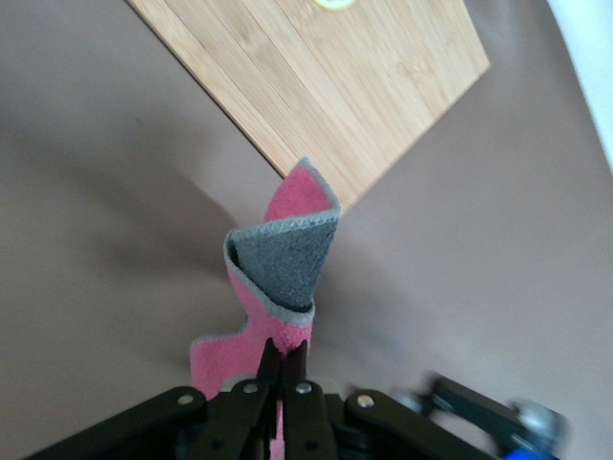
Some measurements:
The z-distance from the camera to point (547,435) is 0.245 metres.
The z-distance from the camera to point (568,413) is 0.714 metres.
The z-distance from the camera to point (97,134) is 0.282 metres.
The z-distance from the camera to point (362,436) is 0.106 metres.
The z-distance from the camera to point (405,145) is 0.383 metres.
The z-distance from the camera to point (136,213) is 0.310 metres.
